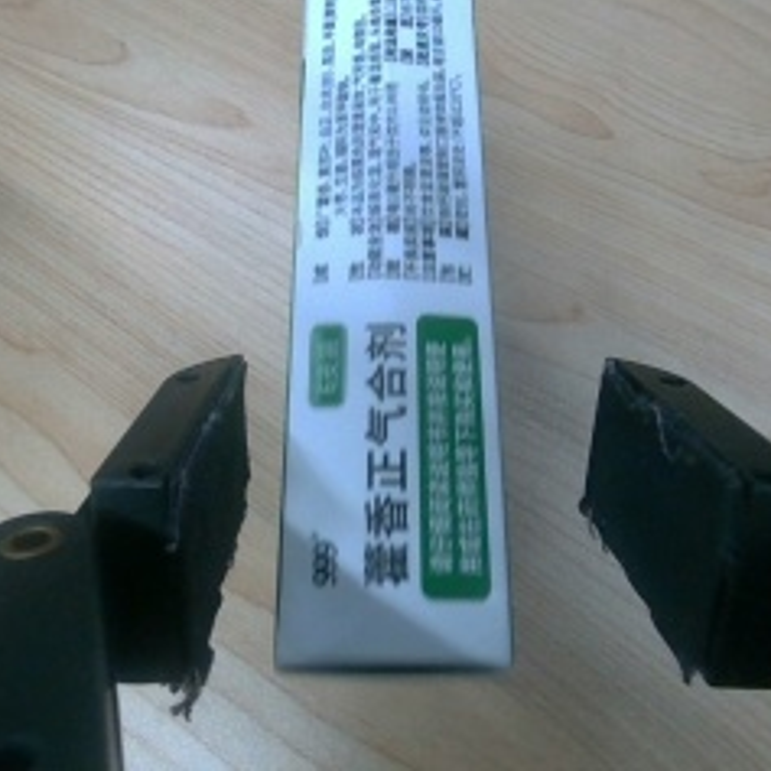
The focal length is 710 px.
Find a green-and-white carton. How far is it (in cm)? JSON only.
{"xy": [392, 548], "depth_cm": 8.4}
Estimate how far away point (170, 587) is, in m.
0.073
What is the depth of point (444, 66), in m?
0.108
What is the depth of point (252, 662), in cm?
16.7
